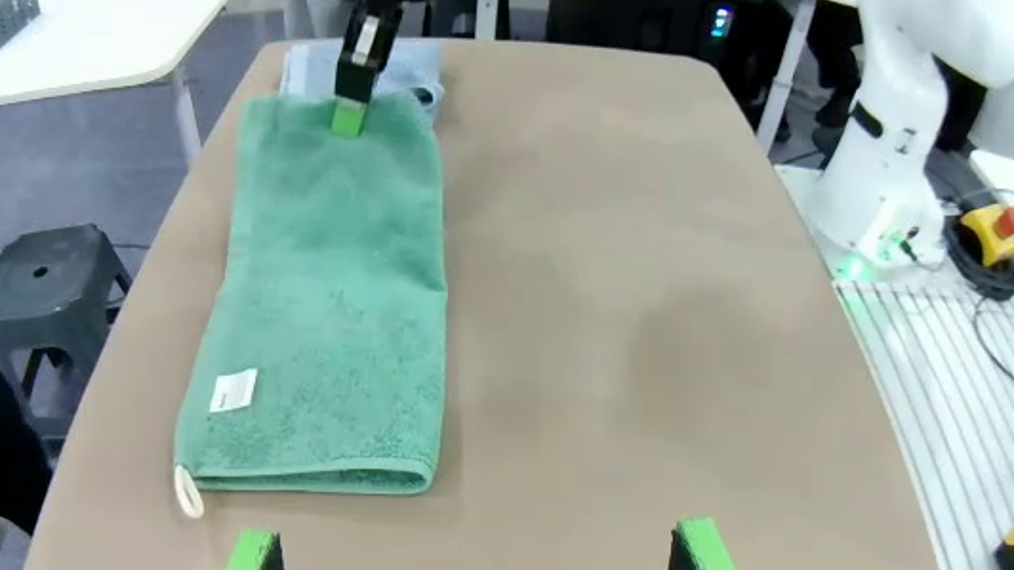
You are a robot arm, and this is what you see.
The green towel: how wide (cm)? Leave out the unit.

17.1

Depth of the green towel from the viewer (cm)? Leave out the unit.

49.1

